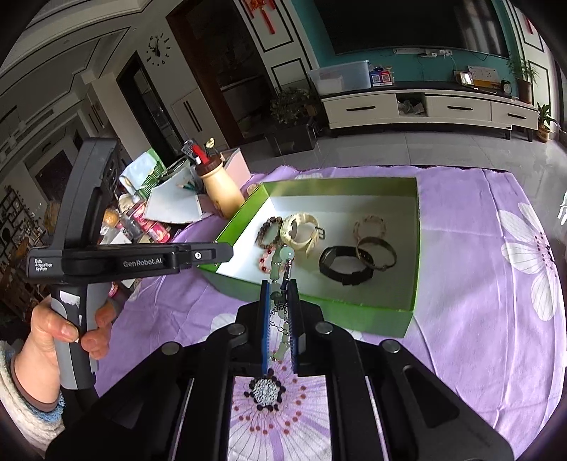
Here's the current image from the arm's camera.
[request] For the spot at pixel (291, 400) and the spot at pixel (213, 118), which is farther from the camera?
[reply] The spot at pixel (213, 118)
[request] Given 20 centimetres, is the spot at pixel (200, 175) nearer the camera than that? Reply YES or NO.
[reply] NO
[request] Tell me how far into the scene the spot at pixel (365, 163) sits, measured from the camera. No need to be exact.
[reply] ~129 centimetres
[request] I'd like to know the distance between the spot at pixel (420, 99) and the spot at pixel (411, 221). No need to be exact.
[reply] ~166 centimetres
